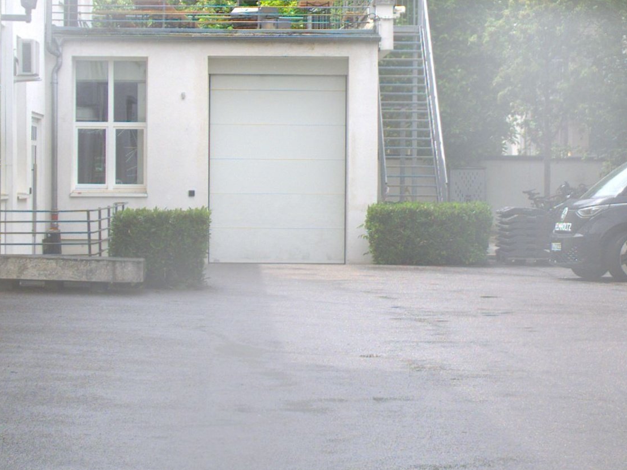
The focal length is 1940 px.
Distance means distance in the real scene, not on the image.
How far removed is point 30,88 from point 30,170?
117 cm

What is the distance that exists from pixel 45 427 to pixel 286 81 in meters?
24.0

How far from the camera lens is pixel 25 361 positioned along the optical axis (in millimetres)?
13901

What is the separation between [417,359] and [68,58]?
64.5 feet

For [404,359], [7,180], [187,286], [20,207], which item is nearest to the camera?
[404,359]

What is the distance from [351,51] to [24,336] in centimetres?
1907

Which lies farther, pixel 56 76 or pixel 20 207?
pixel 56 76

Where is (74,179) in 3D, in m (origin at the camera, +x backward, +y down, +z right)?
(-33.67, -0.96, -4.16)

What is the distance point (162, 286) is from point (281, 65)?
12.4 m

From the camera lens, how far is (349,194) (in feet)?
113

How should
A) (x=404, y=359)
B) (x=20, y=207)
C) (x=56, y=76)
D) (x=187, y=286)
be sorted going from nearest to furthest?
(x=404, y=359)
(x=187, y=286)
(x=20, y=207)
(x=56, y=76)

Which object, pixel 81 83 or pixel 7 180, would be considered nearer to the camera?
pixel 7 180

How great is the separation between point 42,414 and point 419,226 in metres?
21.1

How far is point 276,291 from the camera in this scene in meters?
22.0

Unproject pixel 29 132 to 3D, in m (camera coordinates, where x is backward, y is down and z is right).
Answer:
(-27.70, -1.45, -4.07)

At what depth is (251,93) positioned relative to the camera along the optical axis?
34441 millimetres

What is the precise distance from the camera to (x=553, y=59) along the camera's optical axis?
129 ft

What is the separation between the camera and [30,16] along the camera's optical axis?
2776 centimetres

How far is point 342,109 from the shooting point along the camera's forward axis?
34.5 metres

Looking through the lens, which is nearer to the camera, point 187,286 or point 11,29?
point 187,286

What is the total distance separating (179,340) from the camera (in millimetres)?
16335

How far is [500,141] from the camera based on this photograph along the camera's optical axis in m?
44.6

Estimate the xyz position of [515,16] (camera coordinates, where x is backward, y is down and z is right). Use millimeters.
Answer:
(-39697, -4431, 4115)
